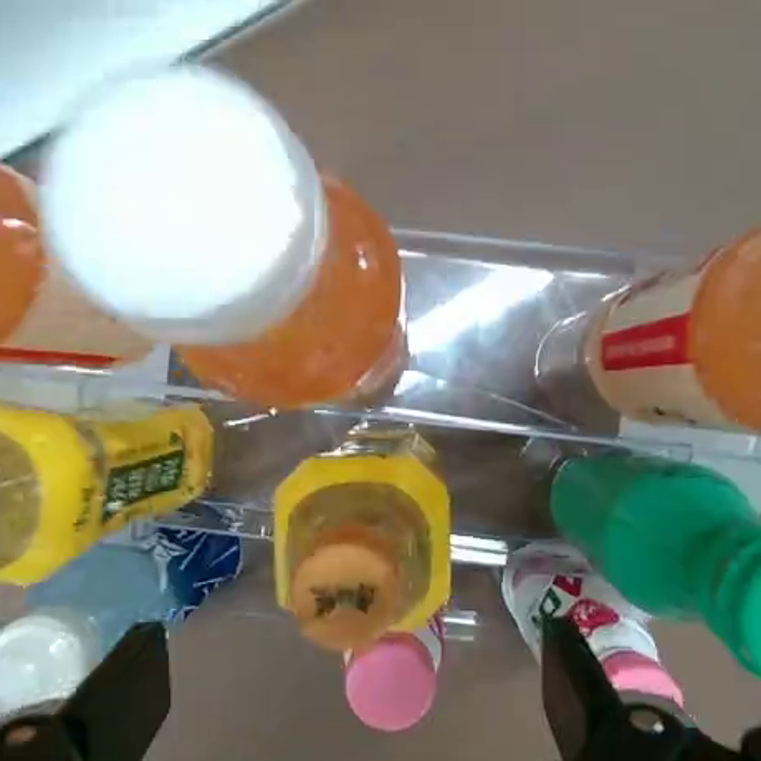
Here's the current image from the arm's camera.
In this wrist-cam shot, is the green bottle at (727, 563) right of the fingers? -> yes
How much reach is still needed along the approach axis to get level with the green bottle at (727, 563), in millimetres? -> The green bottle at (727, 563): 36 mm.
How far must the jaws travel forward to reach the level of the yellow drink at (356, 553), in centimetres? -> Approx. 1.2 cm.
